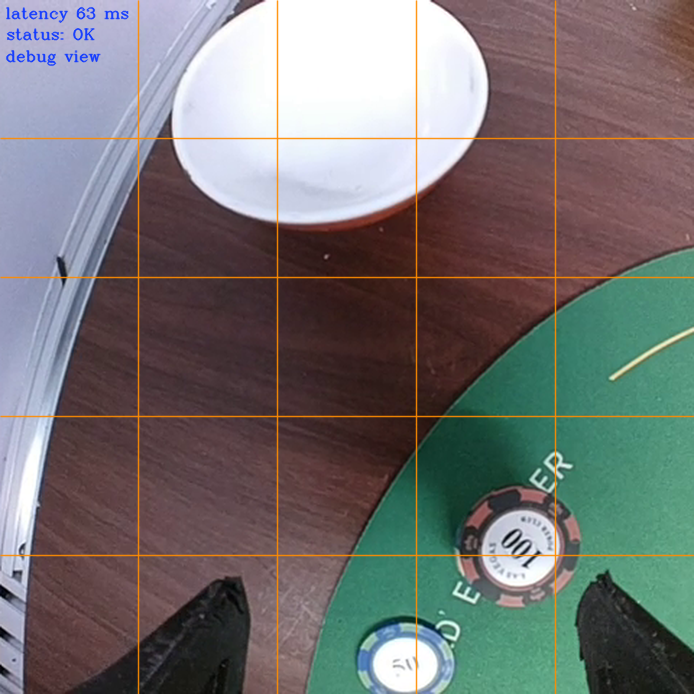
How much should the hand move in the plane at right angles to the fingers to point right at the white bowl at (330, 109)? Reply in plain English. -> 39 mm to the left and 107 mm up should do it.
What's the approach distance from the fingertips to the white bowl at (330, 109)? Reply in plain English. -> Around 165 mm to go.
